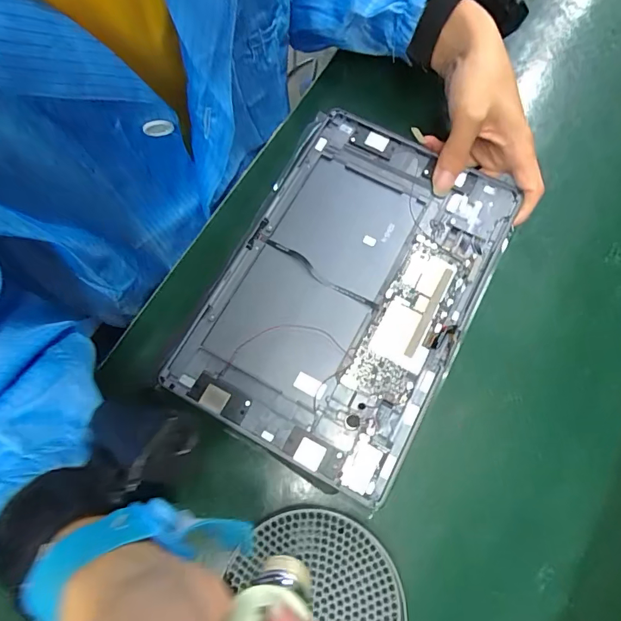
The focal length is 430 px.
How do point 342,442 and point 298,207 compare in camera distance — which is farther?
point 298,207

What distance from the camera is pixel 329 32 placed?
378 millimetres

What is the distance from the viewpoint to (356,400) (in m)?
0.29

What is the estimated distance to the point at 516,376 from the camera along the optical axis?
323 mm

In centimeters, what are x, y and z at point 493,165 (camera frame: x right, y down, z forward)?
(14.2, -11.3, 33.8)

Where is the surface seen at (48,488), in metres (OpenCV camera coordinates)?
(-0.115, 0.078, 0.190)

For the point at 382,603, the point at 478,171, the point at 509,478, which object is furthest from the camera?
the point at 478,171

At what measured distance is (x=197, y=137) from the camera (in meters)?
0.30

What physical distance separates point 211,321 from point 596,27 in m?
0.47

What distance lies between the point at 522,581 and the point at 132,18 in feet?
1.33

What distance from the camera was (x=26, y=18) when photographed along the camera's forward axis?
17.8cm

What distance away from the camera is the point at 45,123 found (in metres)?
0.22

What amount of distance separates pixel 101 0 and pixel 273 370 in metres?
0.22

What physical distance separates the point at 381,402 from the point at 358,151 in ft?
0.65

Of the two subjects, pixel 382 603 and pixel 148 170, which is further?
pixel 148 170

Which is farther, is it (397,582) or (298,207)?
(298,207)

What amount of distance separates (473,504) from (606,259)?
0.22 metres

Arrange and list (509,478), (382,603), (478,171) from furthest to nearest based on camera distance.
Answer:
(478,171) → (509,478) → (382,603)

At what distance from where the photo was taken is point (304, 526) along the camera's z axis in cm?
28.3

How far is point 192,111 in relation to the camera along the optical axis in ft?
0.92

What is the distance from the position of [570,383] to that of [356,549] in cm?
19.5

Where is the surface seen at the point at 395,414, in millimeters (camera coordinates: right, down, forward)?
(56, 69, 286)

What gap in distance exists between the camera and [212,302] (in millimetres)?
307
